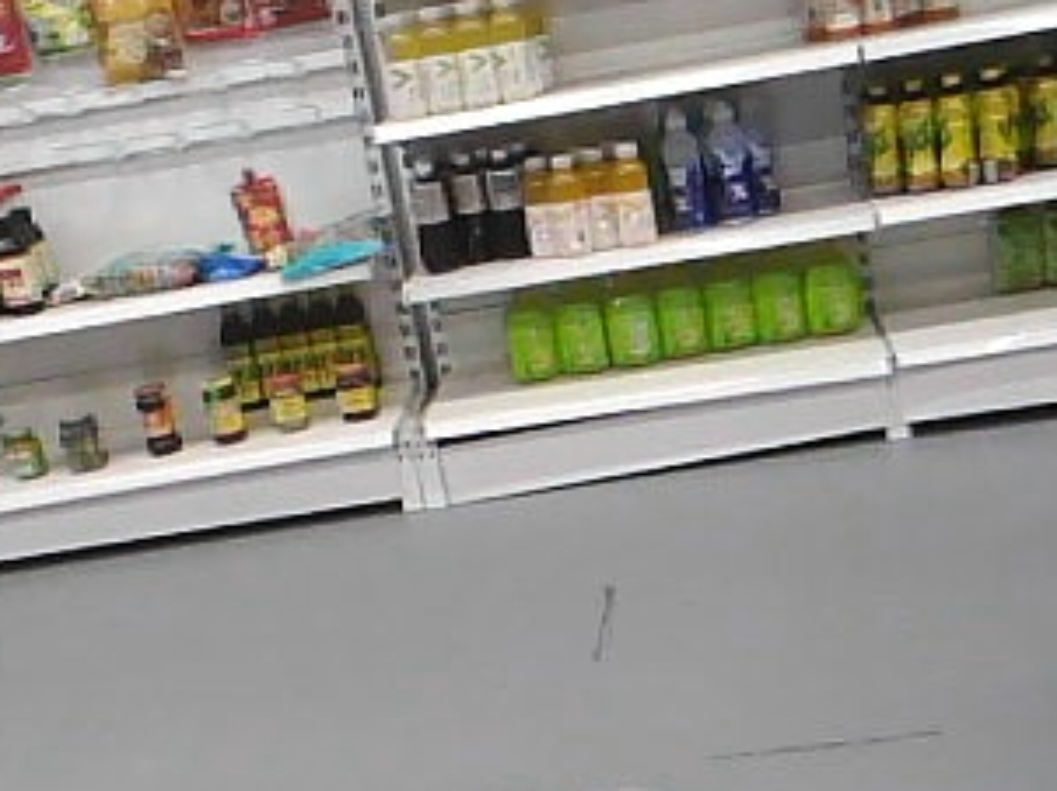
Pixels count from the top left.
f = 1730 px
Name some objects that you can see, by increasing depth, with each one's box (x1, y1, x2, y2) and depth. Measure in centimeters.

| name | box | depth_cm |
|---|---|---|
| white store shelf | [406, 186, 875, 304] | 325.9 |
| small jar | [60, 416, 108, 472] | 340.4 |
| small jar | [133, 382, 182, 455] | 340.7 |
| small jar | [203, 374, 248, 444] | 342.2 |
| small jar | [266, 371, 312, 434] | 343.4 |
| white store shelf | [424, 329, 889, 444] | 344.7 |
| small jar | [336, 360, 378, 424] | 345.1 |
| small jar | [4, 427, 49, 480] | 347.0 |

